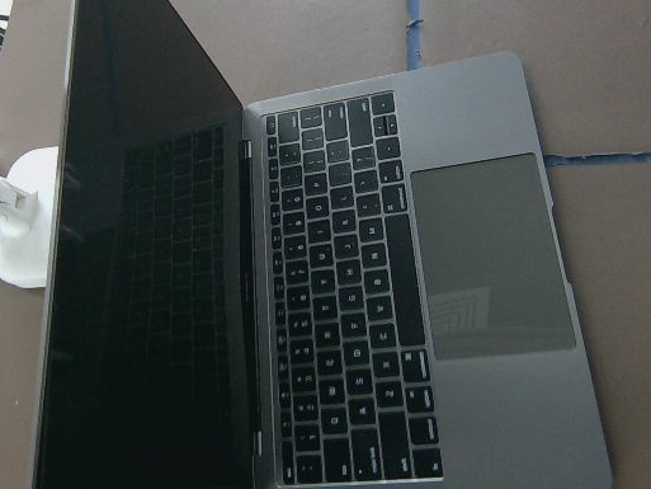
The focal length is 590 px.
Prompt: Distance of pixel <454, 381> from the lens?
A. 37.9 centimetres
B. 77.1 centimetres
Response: A

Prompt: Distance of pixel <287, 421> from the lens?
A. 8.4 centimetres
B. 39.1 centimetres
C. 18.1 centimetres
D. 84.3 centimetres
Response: B

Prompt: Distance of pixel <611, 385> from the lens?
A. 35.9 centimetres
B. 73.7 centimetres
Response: A

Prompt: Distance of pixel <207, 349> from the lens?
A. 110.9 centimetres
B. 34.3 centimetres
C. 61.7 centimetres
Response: B

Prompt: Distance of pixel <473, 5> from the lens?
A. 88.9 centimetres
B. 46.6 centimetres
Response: B

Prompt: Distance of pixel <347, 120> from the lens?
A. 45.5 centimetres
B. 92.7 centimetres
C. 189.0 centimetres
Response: A

